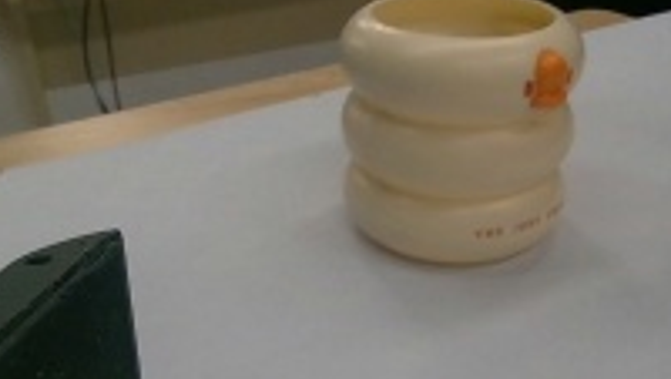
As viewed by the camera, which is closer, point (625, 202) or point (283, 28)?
point (625, 202)

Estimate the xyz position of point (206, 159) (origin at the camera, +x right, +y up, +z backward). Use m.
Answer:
(-0.072, 0.016, -0.422)

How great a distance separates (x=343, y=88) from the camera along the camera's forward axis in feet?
1.688

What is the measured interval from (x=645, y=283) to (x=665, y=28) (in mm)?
396

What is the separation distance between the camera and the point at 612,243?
32.5 cm

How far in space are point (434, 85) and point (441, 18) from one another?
0.082 metres

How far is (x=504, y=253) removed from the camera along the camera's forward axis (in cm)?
30.6

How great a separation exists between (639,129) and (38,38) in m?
1.360

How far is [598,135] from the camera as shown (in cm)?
43.1

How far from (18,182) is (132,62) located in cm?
127.7

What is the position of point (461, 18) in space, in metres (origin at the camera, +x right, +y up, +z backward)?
(0.060, 0.080, -0.344)

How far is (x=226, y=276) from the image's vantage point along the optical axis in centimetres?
31.5

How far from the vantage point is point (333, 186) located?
38.4 centimetres

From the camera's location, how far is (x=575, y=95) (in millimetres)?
487

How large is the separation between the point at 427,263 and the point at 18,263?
0.800ft

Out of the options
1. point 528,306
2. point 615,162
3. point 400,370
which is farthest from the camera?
point 615,162

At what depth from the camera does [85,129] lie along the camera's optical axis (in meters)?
0.514

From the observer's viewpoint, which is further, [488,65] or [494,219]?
[494,219]

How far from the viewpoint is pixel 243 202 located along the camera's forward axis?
374 mm

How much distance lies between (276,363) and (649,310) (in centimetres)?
14.9

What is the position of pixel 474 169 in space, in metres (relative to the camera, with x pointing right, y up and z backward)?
(0.055, 0.008, -0.285)

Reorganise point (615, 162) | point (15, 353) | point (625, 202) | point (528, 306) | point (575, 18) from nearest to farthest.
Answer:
point (15, 353) → point (528, 306) → point (625, 202) → point (615, 162) → point (575, 18)

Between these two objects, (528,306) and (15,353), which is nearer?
(15,353)
